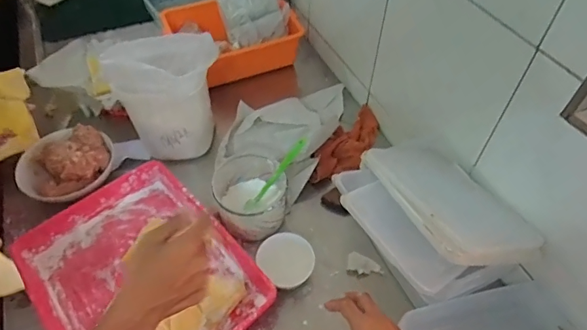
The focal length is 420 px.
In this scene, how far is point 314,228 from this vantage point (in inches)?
29.58

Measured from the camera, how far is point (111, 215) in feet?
2.480

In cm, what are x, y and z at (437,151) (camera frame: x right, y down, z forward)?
(24.6, -2.3, 71.5)

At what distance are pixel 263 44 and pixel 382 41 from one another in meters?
0.297

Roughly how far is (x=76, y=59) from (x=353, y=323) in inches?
33.97

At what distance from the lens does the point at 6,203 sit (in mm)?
772

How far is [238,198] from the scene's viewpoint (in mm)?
755

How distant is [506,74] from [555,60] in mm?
74

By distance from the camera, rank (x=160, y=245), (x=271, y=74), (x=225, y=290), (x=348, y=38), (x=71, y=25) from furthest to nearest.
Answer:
(x=71, y=25) > (x=271, y=74) > (x=348, y=38) > (x=225, y=290) > (x=160, y=245)

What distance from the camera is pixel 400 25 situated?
2.353ft

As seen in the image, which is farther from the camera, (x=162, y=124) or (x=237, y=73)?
(x=237, y=73)

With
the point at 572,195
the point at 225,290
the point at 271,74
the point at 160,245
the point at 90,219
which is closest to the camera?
the point at 160,245

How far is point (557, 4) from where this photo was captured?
46.0 cm

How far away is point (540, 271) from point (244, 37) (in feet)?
2.334

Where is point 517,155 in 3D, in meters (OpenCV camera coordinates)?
(0.311, -0.013, 0.583)

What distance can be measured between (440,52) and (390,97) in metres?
0.178

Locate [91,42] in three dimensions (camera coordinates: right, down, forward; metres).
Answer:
(-0.490, -0.296, 1.015)

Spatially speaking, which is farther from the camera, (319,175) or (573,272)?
(319,175)

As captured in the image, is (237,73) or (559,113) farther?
(237,73)

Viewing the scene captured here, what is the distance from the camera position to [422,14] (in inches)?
25.92

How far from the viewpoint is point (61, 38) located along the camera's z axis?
1160 millimetres

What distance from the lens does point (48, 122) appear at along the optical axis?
3.025 feet

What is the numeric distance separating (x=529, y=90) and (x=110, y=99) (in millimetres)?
715
